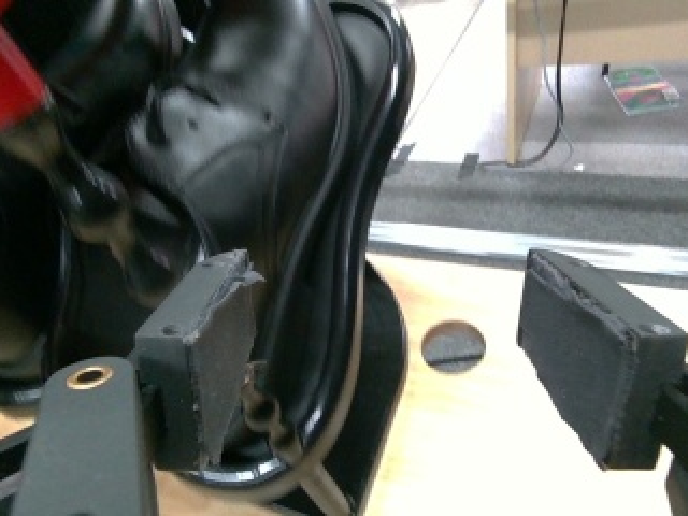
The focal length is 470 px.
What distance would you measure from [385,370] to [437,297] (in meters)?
0.087

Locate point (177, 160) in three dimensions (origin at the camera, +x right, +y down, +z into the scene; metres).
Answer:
(-0.068, -0.040, 0.192)

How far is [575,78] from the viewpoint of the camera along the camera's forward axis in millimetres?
1825

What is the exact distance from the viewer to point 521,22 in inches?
48.49

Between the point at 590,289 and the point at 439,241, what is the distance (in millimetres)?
1306

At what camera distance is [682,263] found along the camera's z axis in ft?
3.644

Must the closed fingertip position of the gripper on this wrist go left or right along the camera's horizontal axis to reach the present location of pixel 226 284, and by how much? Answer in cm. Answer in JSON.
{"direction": "left", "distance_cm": 3.1}

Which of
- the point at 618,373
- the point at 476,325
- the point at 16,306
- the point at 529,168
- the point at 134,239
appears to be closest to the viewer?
the point at 618,373

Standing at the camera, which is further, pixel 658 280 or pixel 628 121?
pixel 628 121

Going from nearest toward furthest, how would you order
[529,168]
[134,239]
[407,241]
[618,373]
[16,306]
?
[618,373]
[134,239]
[16,306]
[407,241]
[529,168]

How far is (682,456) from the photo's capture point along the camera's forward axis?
0.212 ft

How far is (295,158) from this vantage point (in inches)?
9.05

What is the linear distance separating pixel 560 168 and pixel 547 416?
1.336 meters

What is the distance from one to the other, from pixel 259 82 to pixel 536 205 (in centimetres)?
129.3

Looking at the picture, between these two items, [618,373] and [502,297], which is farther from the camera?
[502,297]

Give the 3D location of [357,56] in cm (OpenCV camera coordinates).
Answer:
(0.9, -12.1, 28.1)

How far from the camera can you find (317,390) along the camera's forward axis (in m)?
0.227

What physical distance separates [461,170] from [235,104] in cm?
144.5

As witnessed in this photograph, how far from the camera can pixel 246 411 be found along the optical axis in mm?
192

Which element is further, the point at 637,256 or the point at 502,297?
the point at 637,256

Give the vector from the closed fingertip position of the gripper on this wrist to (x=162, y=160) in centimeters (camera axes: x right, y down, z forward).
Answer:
(-8.3, -4.6, 7.7)

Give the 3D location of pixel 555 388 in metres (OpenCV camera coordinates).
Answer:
(0.040, 0.025, 0.088)

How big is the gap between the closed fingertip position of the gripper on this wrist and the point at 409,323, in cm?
28.6

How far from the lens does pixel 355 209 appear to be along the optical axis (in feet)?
0.825

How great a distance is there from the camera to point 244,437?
222 mm

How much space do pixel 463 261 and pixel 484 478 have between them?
103.3cm

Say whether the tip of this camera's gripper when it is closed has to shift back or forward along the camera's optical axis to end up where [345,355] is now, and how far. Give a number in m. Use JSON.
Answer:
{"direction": "forward", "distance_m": 0.119}
